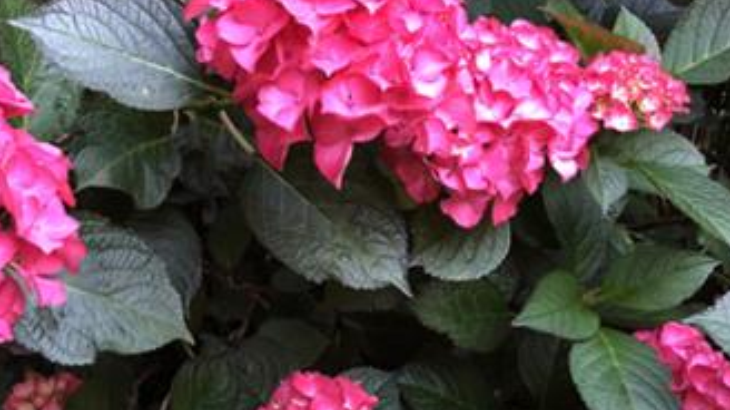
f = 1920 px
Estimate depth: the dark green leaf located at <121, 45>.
113.1cm

